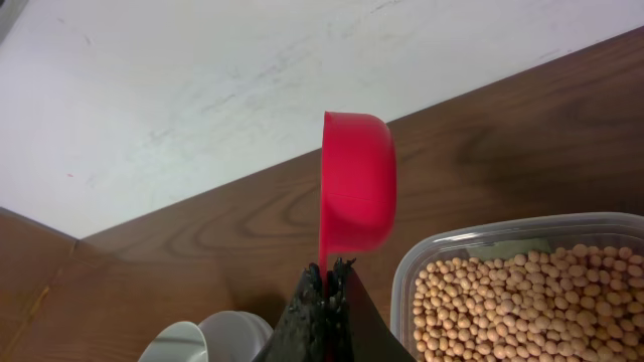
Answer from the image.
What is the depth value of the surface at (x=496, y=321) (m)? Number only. 0.198
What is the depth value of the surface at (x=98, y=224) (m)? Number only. 0.813
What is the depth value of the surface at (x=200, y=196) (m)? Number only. 0.633
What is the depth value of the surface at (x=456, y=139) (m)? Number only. 0.360
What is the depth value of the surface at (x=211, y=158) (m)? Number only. 0.544
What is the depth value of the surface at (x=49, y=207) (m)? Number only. 0.770
